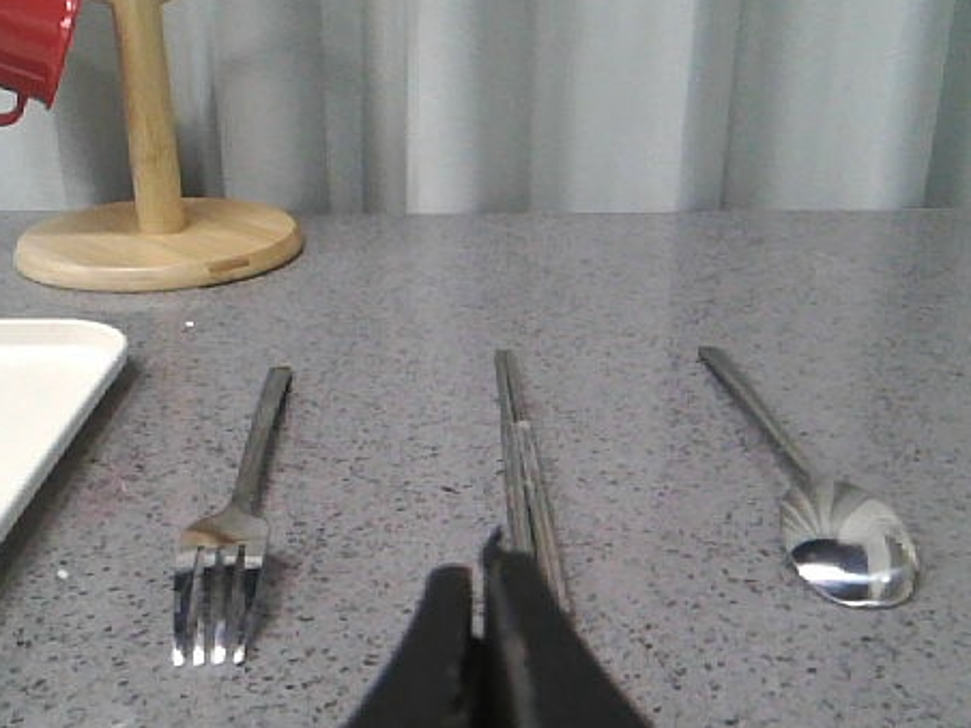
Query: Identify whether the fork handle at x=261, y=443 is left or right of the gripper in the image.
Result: Left, I think.
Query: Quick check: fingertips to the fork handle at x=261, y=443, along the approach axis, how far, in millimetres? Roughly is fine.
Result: 237mm ahead.
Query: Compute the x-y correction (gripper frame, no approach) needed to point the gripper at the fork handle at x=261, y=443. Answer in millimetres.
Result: You'd move 76mm to the left and 90mm down.
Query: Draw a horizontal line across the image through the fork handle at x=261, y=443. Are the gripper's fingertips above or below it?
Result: The gripper's fingertips appear below the fork handle at x=261, y=443 in the image.
